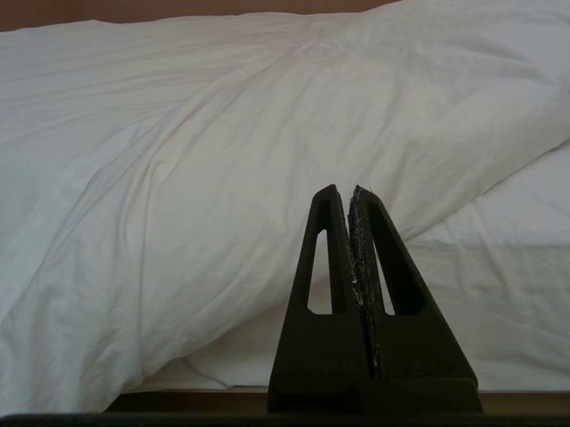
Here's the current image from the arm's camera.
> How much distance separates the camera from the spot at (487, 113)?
15.7 in, roughly.
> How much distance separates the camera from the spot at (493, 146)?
15.3 in, roughly.
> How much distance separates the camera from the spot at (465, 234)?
15.1 in, roughly.
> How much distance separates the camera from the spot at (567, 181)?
16.2 in, roughly.
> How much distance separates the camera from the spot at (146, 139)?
16.7 in, roughly.
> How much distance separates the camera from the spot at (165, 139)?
16.6 in, roughly.
